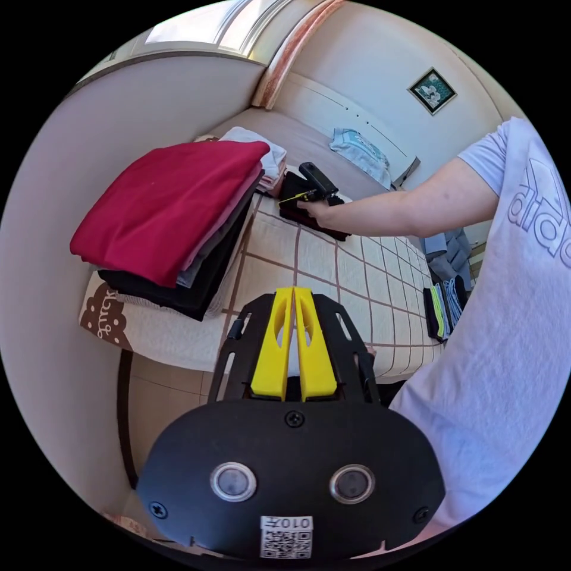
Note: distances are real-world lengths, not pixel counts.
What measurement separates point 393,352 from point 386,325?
148mm

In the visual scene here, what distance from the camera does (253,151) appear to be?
10.54 inches

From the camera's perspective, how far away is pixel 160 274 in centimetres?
15.4

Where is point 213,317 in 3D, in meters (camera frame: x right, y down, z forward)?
(-0.209, 0.075, 0.437)

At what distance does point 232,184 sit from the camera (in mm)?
233

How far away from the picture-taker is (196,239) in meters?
0.19

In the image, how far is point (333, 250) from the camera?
733 millimetres

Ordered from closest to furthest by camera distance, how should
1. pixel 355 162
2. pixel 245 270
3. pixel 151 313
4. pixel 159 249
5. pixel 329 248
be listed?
pixel 159 249, pixel 151 313, pixel 245 270, pixel 329 248, pixel 355 162

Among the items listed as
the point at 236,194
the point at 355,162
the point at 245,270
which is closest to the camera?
the point at 236,194

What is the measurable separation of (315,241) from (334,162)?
111.6 centimetres

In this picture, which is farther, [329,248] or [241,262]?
[329,248]

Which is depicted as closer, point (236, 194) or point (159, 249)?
point (159, 249)

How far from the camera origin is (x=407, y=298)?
909mm

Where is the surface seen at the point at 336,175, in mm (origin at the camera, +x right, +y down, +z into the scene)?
(382, -896, 1086)

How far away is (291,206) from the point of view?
66.0cm

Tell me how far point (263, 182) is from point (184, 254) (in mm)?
553

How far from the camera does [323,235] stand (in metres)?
0.73

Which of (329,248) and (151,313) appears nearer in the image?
(151,313)

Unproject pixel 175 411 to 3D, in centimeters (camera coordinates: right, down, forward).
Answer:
(-68.7, 74.5, 72.0)

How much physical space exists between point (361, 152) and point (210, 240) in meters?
2.06

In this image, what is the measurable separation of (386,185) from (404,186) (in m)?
0.88

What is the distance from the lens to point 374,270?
2.721ft

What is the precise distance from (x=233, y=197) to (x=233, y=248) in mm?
121
